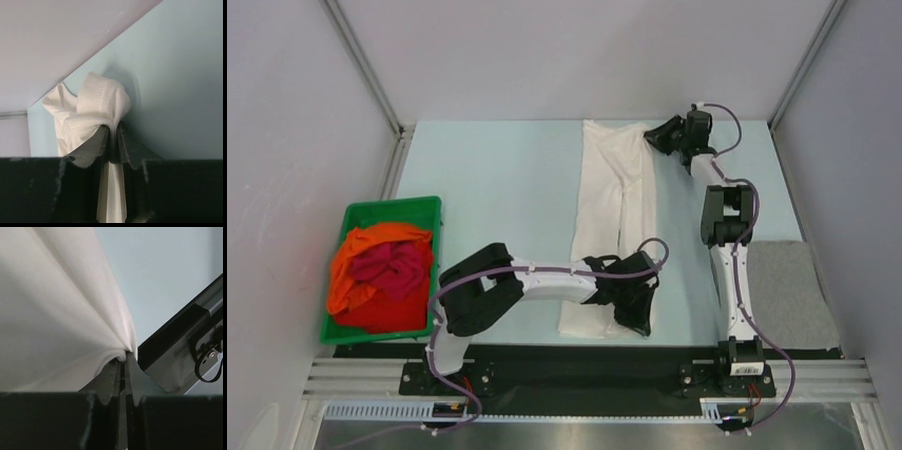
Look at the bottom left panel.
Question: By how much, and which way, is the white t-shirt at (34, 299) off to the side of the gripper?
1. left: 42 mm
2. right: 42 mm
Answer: 1. left: 42 mm

